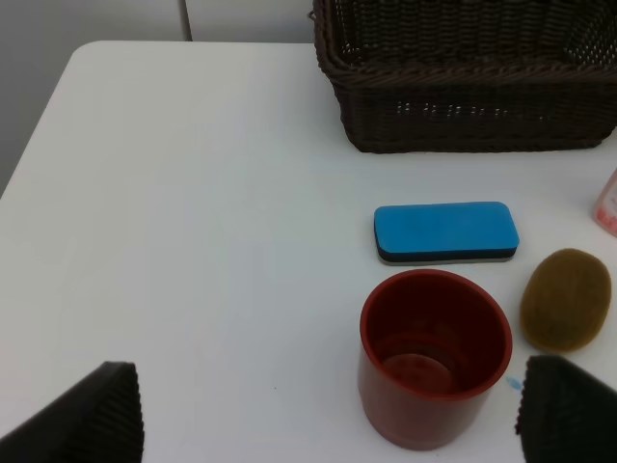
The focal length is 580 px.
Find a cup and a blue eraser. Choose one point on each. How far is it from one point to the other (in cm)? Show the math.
Cup: at (436, 335), depth ≈ 40.3 cm
Blue eraser: at (420, 233), depth ≈ 47.8 cm
Offset across the image ≈ 6.9 cm
Depth offset = 47.8 - 40.3 = 7.5 cm
Distance = sqrt(offset across the image^2 + depth offset^2) = sqrt(6.9^2 + 7.5^2) = 10.2 cm
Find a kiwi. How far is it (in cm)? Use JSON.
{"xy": [566, 298], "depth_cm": 40.5}
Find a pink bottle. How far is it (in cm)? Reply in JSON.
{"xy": [604, 211], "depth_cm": 49.8}
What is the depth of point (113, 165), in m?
0.553
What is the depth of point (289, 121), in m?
0.601
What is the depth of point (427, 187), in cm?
53.9
